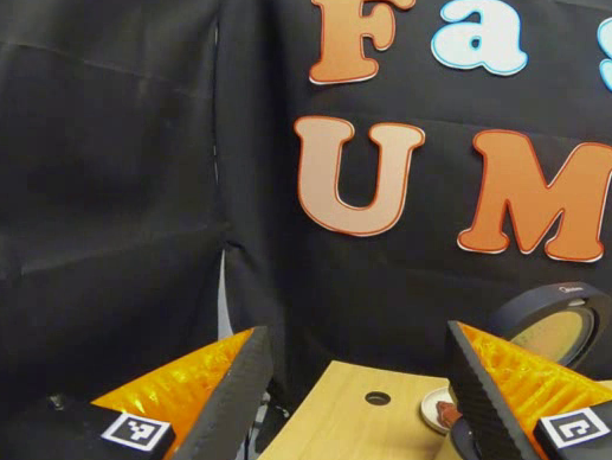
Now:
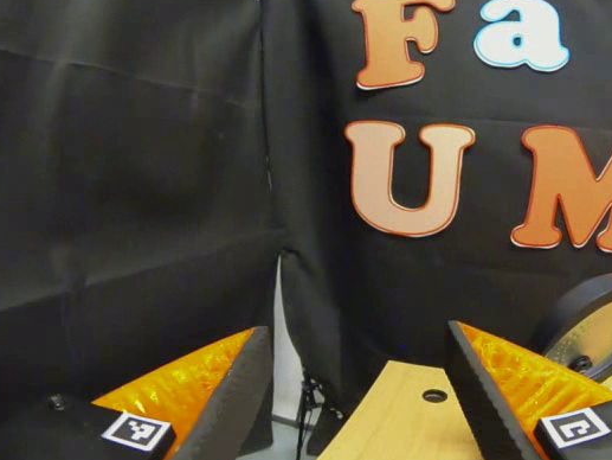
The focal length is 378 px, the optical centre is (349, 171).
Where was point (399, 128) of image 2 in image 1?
[349, 125]
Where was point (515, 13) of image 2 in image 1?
[476, 15]
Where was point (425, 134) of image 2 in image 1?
[375, 132]
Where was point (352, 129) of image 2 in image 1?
[301, 124]
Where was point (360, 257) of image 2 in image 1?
[304, 255]
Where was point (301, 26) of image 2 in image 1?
[258, 17]
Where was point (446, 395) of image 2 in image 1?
[390, 398]
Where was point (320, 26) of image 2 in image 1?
[277, 18]
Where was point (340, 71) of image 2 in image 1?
[293, 65]
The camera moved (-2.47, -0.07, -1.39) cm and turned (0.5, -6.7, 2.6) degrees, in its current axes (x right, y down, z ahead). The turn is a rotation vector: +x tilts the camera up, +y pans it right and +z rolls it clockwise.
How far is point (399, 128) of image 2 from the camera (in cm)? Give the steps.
Match in image 1: (349, 125)
Lens distortion: too large to triangulate
Estimated depth ≈ 94.8 cm
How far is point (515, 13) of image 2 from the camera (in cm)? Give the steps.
Match in image 1: (476, 15)
Lens distortion: too large to triangulate
Estimated depth ≈ 83.8 cm
